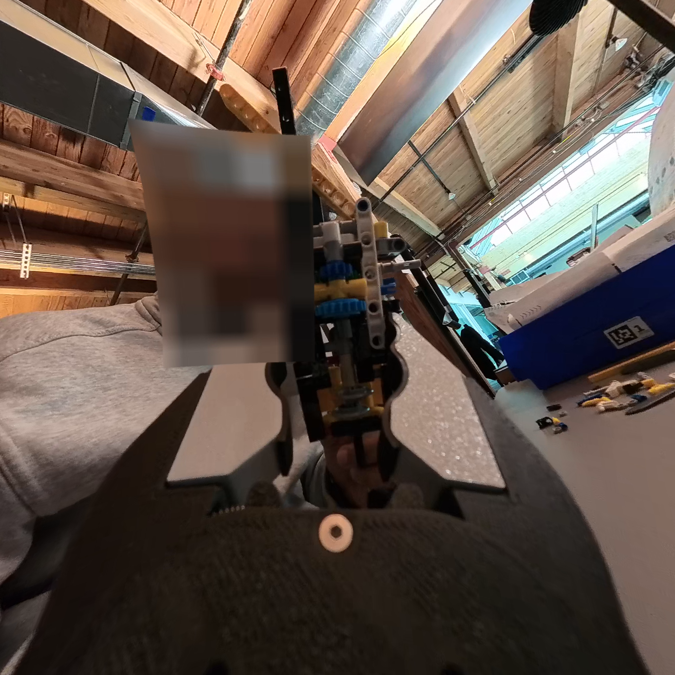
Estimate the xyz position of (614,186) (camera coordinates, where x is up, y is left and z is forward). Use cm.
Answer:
(253.1, -464.1, 474.8)

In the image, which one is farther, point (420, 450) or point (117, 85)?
point (117, 85)

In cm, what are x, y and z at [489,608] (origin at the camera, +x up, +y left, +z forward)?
(-4.0, -2.2, 4.2)

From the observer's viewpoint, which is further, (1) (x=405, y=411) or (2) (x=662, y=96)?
(2) (x=662, y=96)

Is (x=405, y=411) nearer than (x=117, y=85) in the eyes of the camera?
Yes

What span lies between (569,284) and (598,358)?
11.5 centimetres

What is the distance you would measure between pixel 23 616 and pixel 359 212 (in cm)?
29.9

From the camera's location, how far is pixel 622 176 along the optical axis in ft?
15.344

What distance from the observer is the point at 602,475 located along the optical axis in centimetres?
19.0

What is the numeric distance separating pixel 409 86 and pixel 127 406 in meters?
2.807

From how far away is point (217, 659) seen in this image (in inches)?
1.48

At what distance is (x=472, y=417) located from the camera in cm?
7.7

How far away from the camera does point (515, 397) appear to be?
50.4 centimetres

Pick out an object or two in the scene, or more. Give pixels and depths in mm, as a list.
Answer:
- blue box [584, 339]: 413 mm

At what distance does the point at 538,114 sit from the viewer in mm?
4366

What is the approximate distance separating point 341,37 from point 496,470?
8.214ft

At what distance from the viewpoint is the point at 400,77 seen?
215.3 cm

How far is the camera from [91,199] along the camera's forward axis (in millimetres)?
2119
